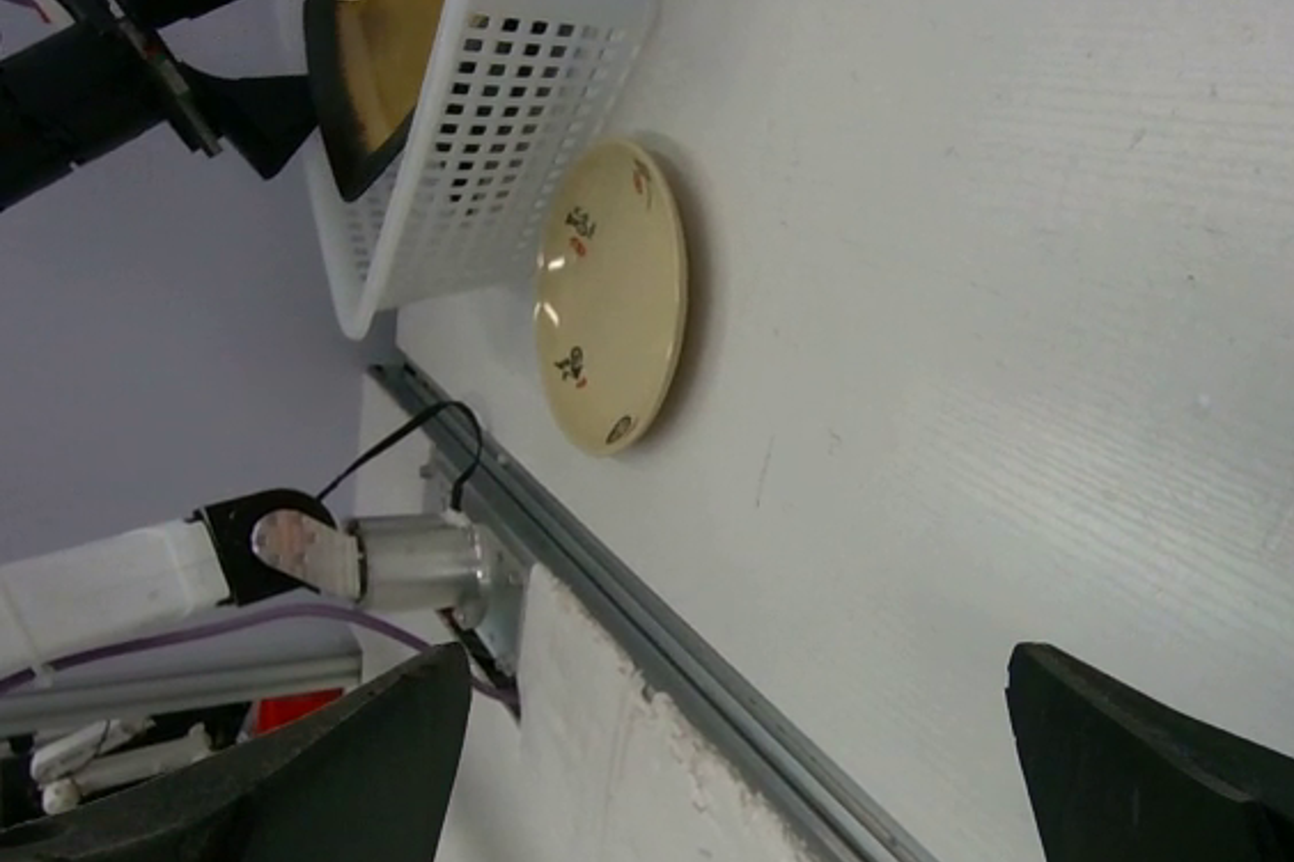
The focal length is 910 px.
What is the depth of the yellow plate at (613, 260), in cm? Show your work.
Actual size ≈ 14.8 cm
Opposite edges: (610, 143), (610, 452)
Apparent size = 452 − 143 = 309 px
Depth = focal length × actual size / apparent size = 910 × 14.8 / 309 = 43.6 cm
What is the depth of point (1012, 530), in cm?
27.0
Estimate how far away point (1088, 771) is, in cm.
11.5
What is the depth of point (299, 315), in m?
0.775
